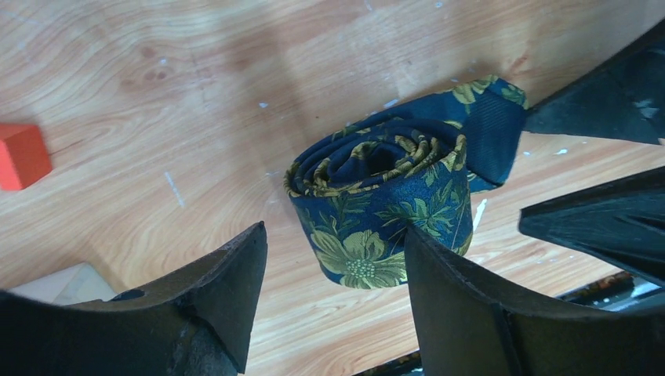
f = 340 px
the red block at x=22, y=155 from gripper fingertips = 0.15 m
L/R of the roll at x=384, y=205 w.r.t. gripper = right
